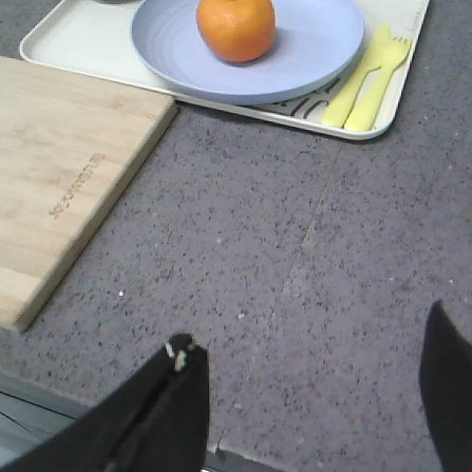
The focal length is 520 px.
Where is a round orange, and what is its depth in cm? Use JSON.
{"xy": [234, 15], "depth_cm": 46.4}
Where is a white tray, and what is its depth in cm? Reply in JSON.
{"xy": [82, 37], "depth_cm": 54.2}
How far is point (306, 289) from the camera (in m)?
0.375
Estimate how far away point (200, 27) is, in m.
0.487
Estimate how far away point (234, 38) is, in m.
0.469
